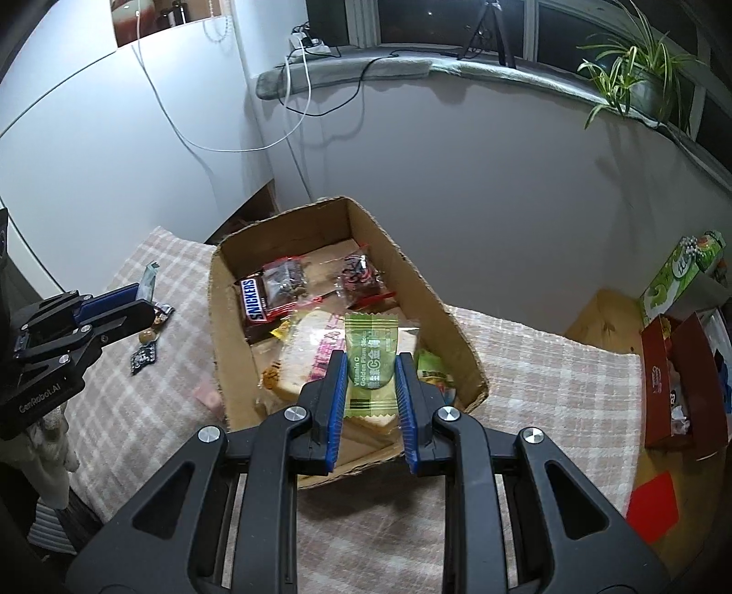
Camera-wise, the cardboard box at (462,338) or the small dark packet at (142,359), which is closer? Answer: the cardboard box
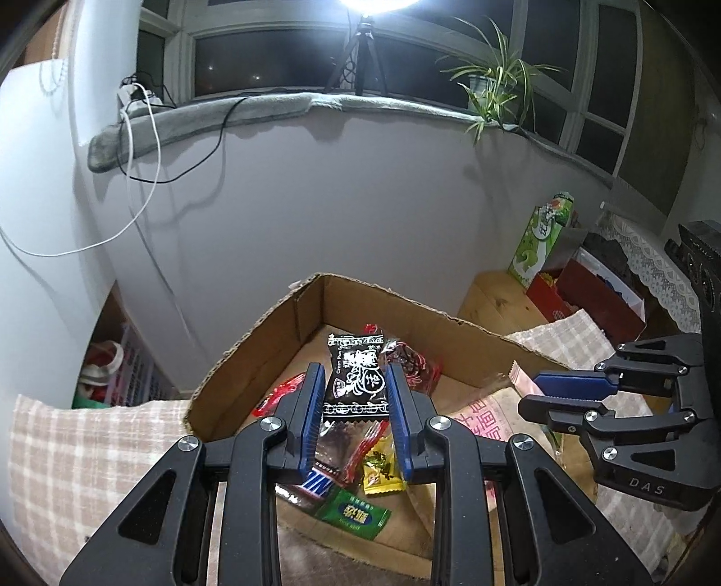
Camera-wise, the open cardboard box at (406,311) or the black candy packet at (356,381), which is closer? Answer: the black candy packet
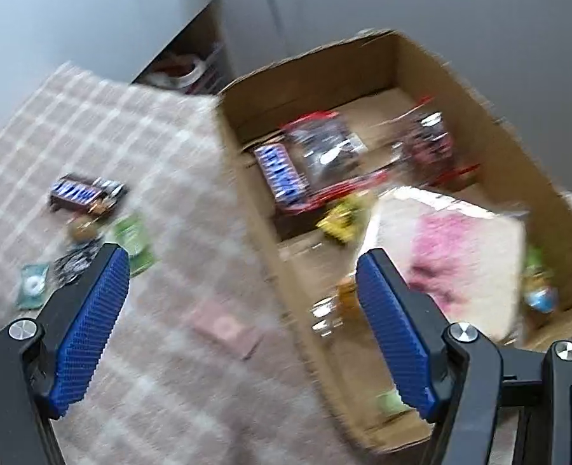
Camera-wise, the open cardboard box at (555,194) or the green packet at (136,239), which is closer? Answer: the open cardboard box
